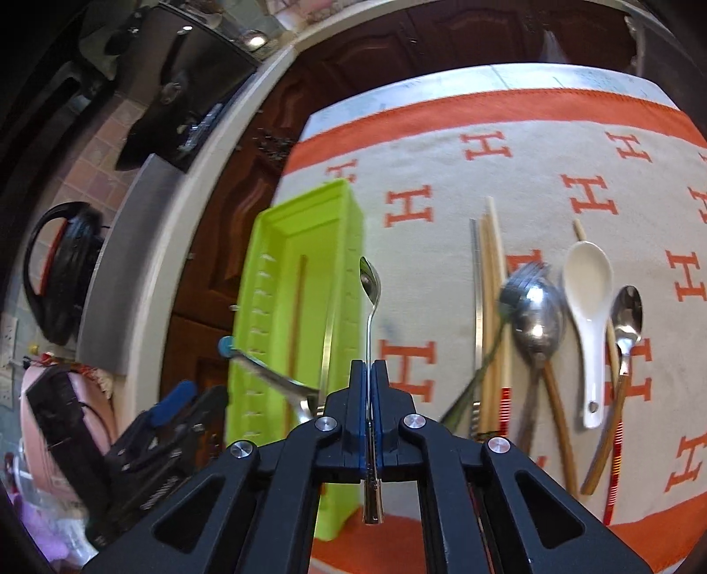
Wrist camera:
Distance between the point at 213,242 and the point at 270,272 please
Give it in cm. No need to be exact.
I'd say 20 cm.
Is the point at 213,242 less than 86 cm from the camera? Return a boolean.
True
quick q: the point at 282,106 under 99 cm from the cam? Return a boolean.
True
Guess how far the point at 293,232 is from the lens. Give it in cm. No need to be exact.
Approximately 30 cm.
